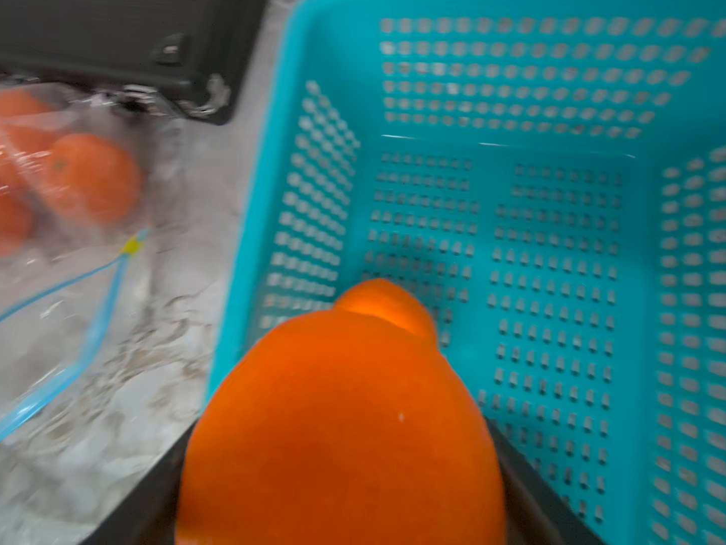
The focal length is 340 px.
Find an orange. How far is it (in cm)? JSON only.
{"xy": [89, 187], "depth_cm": 27.6}
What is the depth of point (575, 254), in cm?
22.8
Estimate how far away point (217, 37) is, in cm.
26.4
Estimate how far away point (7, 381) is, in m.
0.309
